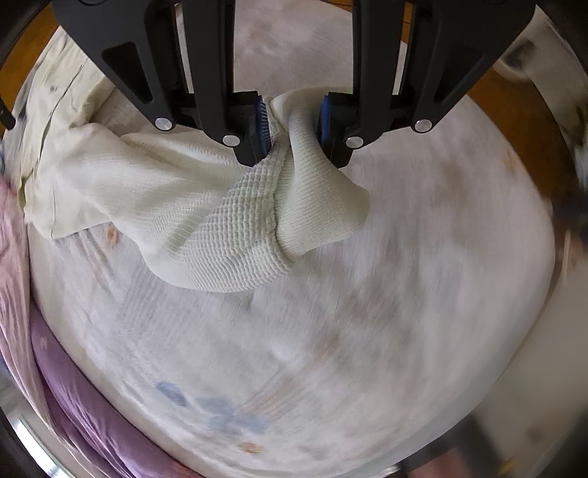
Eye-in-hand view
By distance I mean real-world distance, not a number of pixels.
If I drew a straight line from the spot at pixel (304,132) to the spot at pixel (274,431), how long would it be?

38.9 cm.

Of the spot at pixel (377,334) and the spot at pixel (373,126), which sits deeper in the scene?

The spot at pixel (377,334).

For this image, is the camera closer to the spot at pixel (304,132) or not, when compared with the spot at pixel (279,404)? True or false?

True.

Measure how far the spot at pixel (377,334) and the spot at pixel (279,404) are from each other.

16.8 cm.

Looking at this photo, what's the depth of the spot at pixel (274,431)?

26.1 cm.

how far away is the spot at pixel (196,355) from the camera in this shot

26.0 cm.

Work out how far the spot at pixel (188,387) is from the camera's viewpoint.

26.9 cm.

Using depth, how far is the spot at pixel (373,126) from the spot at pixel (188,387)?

38.4 cm.

